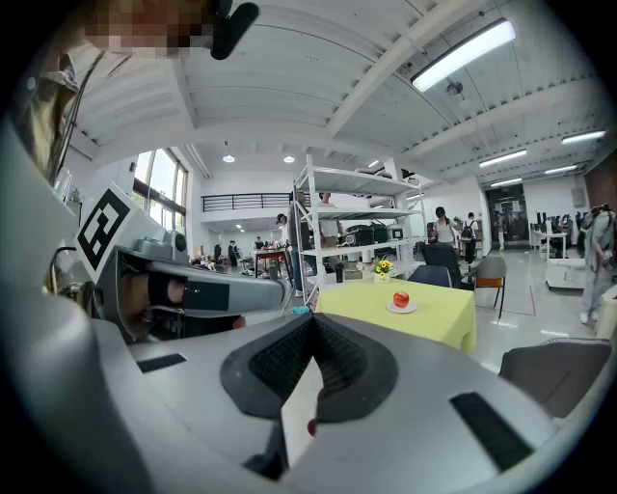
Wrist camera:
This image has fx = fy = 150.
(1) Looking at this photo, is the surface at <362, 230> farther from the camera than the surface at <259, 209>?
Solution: no
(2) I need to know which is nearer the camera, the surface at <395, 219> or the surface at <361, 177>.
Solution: the surface at <361, 177>
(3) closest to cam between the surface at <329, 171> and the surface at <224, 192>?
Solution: the surface at <329, 171>
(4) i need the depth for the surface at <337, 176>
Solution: 5.1 ft
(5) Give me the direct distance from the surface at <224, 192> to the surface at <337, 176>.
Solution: 22.5 ft
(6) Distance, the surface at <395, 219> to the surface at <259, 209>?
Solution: 19.9 ft
